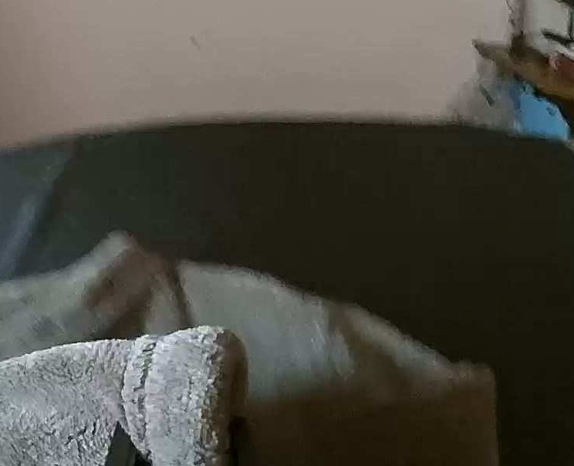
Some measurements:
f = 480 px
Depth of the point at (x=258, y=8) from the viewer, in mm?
1354
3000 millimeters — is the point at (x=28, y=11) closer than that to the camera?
yes
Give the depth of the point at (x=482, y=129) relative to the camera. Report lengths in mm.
472
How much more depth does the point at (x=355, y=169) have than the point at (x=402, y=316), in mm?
137
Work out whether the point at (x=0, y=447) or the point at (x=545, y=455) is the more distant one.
point at (x=545, y=455)
